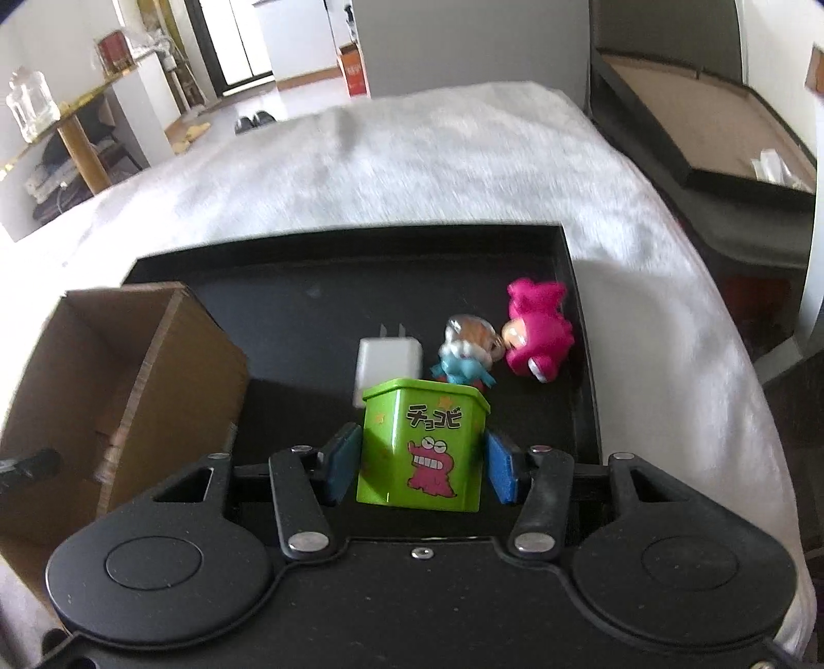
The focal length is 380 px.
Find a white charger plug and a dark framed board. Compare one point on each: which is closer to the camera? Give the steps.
White charger plug: at (387, 363), depth ≈ 21.6 cm
Dark framed board: at (711, 119), depth ≈ 39.5 cm
Comparison: 21.6 < 39.5
Closer: white charger plug
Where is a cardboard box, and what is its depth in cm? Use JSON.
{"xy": [119, 381], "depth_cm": 23.9}
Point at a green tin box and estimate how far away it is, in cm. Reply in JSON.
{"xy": [425, 443], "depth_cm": 11.7}
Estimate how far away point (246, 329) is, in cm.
26.5
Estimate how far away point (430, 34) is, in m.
1.059
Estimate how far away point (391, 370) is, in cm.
21.3
